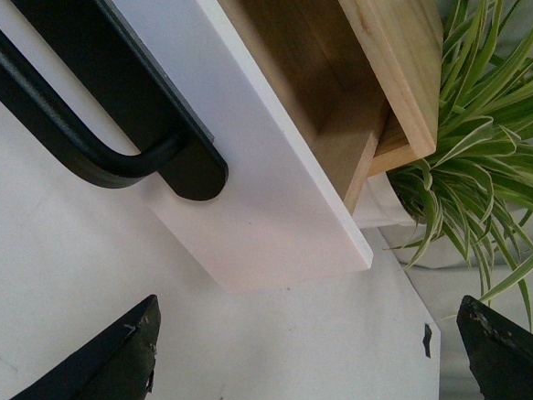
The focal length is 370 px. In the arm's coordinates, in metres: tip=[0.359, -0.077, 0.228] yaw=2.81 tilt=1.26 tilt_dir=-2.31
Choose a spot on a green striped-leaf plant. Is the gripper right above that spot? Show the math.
Green striped-leaf plant: at (492, 137)
Going straight down, the gripper lands at: (21, 370)
Error right in the image ≈ 0.193 m
Error up in the image ≈ 0.179 m
Image right, in the arm's axes = (cos(yaw), sin(yaw)) = (cos(2.81), sin(2.81)) = (-0.946, 0.326)
Image up, in the arm's axes = (-sin(yaw), cos(yaw)) = (-0.326, -0.946)
Move = error right × image right + error up × image up = 0.193 × (-0.946, 0.326) + 0.179 × (-0.326, -0.946) = (-0.241, -0.106) m
New position = tip + move = (0.359, -0.077) + (-0.241, -0.106) = (0.118, -0.183) m
Length of the move = √((-0.241)² + (-0.106)²) = 0.263 m
Lined up (within 0.02 m)? 0.263 ≥ 0.02, so no
